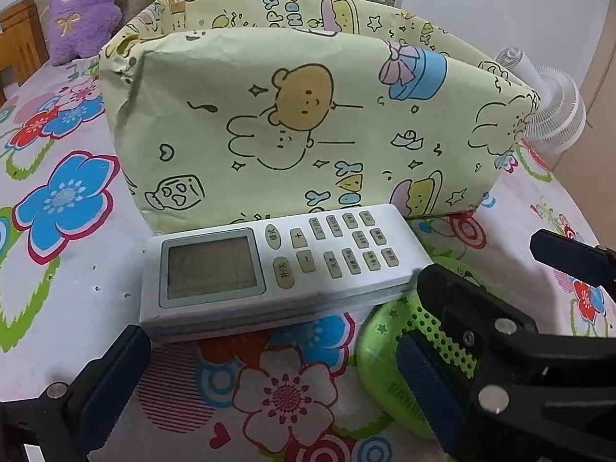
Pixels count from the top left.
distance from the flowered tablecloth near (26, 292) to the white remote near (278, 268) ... 13.8 cm
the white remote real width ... 4.4 cm
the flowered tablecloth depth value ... 11.9 cm
